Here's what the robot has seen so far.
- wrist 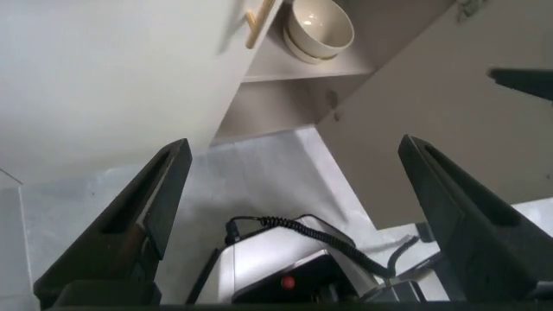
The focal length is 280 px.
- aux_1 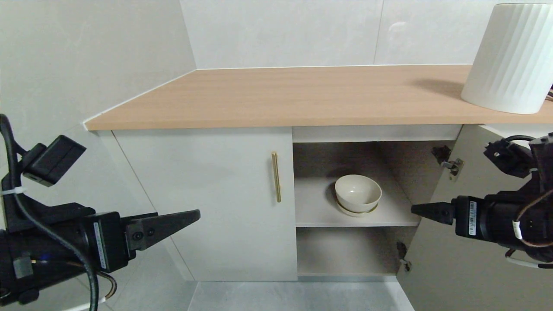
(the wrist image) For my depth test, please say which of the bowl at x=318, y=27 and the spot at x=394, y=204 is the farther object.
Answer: spot at x=394, y=204
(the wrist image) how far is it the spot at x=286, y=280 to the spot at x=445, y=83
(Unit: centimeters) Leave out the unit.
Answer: 53.0
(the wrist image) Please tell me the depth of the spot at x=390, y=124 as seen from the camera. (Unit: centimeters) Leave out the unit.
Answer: 71.0
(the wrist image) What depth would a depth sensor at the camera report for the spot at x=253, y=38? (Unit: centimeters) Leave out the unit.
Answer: 36.3
